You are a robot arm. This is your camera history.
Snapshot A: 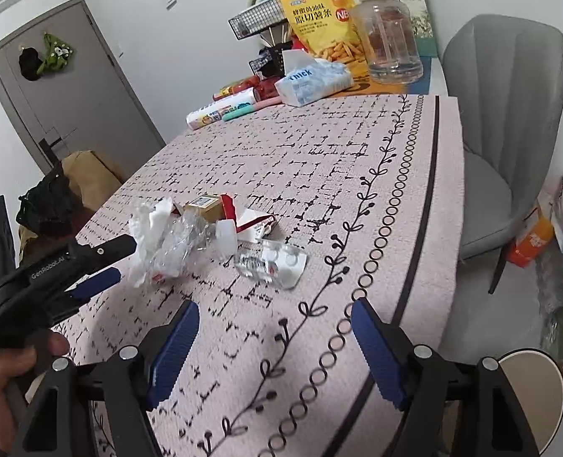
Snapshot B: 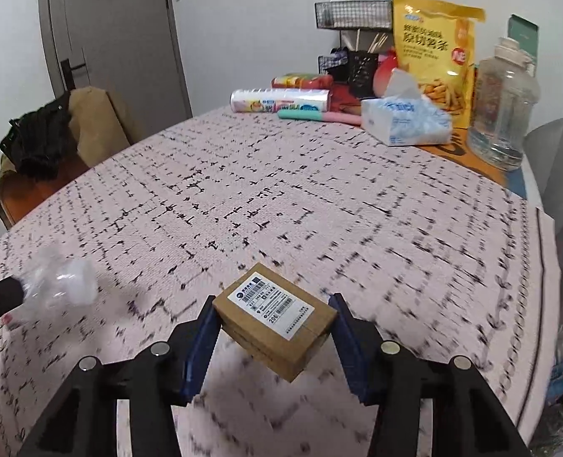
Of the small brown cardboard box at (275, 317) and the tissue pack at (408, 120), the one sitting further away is the tissue pack.
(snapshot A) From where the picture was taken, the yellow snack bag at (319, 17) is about 468 mm away.
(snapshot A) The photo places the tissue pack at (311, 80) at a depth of 432 mm.
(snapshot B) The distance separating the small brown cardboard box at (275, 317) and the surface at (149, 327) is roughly 116 mm.
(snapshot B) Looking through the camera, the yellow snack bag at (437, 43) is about 345 mm away.
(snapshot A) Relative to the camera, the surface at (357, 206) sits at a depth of 220 mm.
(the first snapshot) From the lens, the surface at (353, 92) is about 446 mm away.
